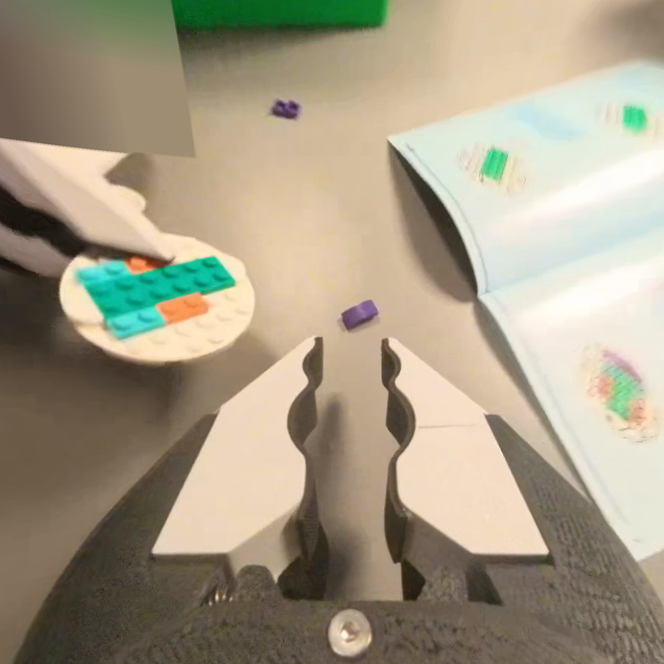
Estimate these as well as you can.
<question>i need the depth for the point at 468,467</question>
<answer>3.0 inches</answer>
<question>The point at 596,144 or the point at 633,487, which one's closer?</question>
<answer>The point at 633,487</answer>
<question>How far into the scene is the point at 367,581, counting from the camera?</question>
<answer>5.3 inches</answer>
